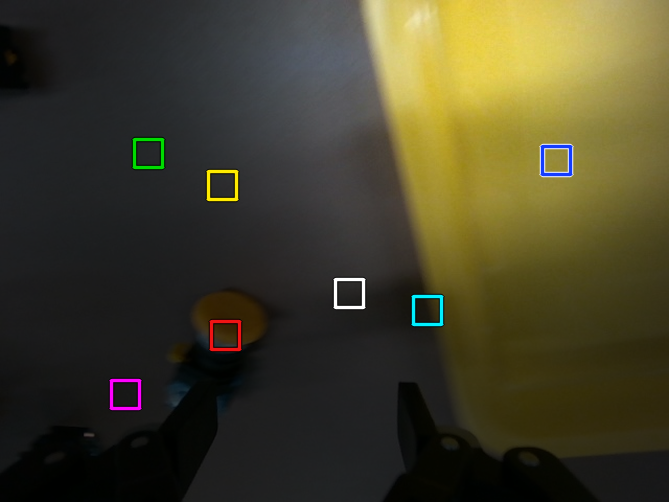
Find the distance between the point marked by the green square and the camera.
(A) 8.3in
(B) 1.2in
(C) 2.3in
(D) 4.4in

(A) 8.3in

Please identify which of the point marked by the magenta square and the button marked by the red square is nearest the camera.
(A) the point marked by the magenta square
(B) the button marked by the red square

(B) the button marked by the red square

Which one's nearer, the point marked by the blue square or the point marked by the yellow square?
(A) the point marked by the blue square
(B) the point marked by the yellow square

(A) the point marked by the blue square

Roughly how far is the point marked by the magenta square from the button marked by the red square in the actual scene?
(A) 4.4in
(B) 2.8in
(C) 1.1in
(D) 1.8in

(A) 4.4in

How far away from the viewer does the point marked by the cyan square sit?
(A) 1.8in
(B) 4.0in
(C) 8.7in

(C) 8.7in

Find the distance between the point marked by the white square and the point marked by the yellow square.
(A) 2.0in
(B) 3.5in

(B) 3.5in

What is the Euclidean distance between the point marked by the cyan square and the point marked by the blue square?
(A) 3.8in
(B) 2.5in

(A) 3.8in

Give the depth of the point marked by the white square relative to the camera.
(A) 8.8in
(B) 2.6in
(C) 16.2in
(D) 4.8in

(A) 8.8in

